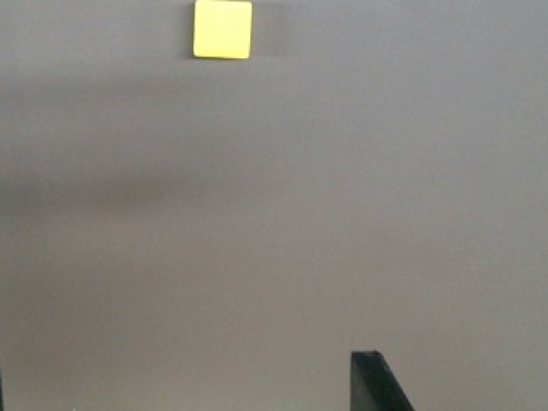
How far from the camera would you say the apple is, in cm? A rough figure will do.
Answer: I can't tell, because I don't see any apple.
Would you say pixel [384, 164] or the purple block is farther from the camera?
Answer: This photo doesn't show any purple block.
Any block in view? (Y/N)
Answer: Y
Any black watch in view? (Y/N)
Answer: N
